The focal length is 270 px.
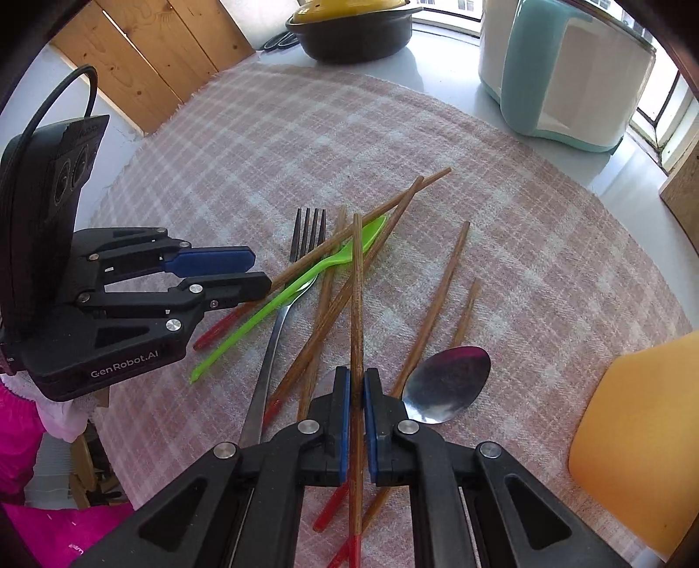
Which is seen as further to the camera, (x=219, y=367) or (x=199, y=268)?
(x=219, y=367)

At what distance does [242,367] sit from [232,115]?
0.269m

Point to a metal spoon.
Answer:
[446,384]

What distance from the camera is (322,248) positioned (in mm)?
149

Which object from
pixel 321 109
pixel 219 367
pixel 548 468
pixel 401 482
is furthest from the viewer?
pixel 321 109

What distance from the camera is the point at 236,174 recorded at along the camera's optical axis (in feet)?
0.625

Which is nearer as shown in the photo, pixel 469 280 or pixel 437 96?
pixel 469 280

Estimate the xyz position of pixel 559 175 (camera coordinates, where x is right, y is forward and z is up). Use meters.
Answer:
(0.147, 0.131, 0.090)

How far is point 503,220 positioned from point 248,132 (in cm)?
23.1

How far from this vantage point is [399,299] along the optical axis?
5.41 inches

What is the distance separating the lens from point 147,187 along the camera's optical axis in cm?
23.3

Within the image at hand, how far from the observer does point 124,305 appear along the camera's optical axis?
86mm

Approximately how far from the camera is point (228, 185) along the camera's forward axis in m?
0.189

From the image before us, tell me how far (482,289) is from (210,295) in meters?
0.136

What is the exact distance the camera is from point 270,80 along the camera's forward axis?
0.758ft

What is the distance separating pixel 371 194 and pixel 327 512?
0.188 meters

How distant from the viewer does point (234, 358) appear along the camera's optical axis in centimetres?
15.1

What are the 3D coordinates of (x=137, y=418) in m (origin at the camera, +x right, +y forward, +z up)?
(-0.185, 0.161, -0.099)
